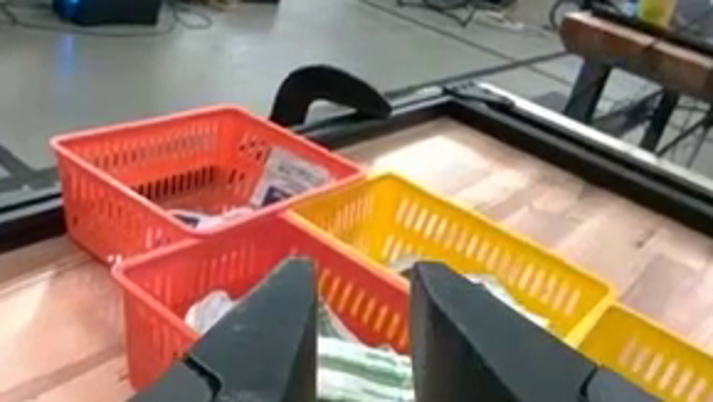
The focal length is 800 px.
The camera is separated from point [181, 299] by 36.6 cm.
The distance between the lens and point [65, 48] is 264.4 cm.
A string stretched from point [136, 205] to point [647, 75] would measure 116.1 cm.
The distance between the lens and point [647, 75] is 136.4 cm.
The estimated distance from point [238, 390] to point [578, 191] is 65.3 cm.
